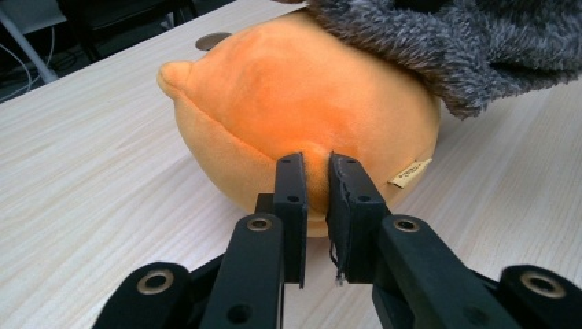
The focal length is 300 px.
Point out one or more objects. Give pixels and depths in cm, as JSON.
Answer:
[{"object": "paper tag", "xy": [411, 173], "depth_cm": 11.1}]

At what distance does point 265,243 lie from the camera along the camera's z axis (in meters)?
0.06

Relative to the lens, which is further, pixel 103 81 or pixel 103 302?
pixel 103 81

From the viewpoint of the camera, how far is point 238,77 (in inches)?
4.21

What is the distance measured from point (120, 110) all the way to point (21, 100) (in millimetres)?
121

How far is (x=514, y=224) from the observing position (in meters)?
0.17

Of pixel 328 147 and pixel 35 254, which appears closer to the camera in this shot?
pixel 328 147

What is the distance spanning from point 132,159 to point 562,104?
0.35 m

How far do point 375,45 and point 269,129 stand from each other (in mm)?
49

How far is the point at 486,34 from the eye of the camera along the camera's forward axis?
5.36 inches

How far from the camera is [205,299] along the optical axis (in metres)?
0.06

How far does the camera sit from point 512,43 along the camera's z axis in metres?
0.14

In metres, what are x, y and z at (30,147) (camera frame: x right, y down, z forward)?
(-0.223, -0.014, 0.254)

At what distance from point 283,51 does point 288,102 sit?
0.02 meters

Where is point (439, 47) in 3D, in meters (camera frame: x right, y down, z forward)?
(0.065, -0.051, 0.129)

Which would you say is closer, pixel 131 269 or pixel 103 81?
pixel 131 269

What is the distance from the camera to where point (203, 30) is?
386 mm

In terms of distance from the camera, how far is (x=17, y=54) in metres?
1.44
